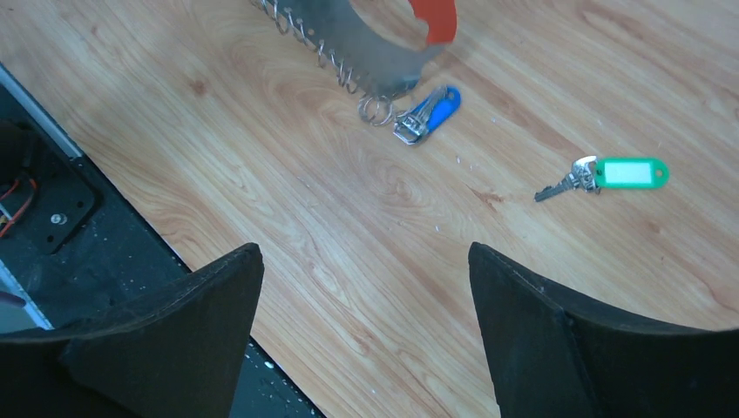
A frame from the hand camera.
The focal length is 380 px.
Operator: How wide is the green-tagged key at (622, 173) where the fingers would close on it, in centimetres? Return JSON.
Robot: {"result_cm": 2.2}
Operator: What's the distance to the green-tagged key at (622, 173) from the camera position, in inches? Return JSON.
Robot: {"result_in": 10.1}
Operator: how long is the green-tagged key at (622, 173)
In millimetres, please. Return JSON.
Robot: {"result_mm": 48}
